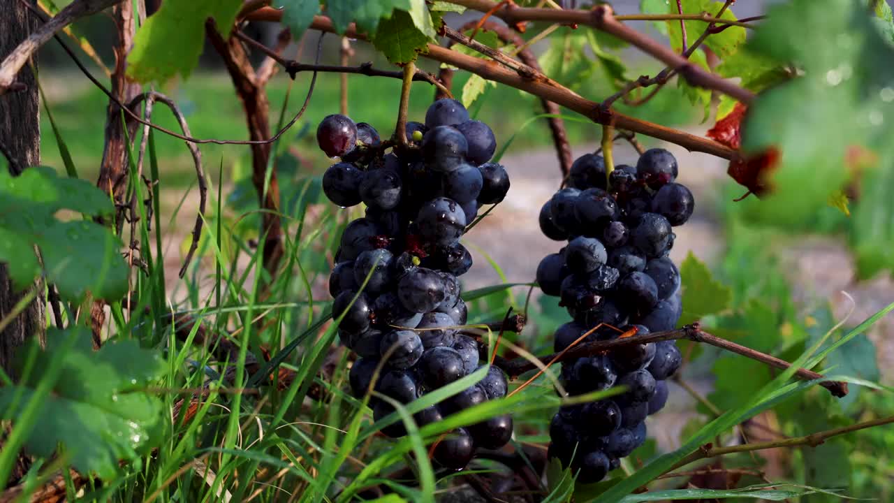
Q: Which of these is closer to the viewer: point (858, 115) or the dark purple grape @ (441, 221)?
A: Point (858, 115)
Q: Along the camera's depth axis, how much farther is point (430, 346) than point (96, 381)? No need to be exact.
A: 0.06 metres
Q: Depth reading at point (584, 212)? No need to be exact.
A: 0.43 metres
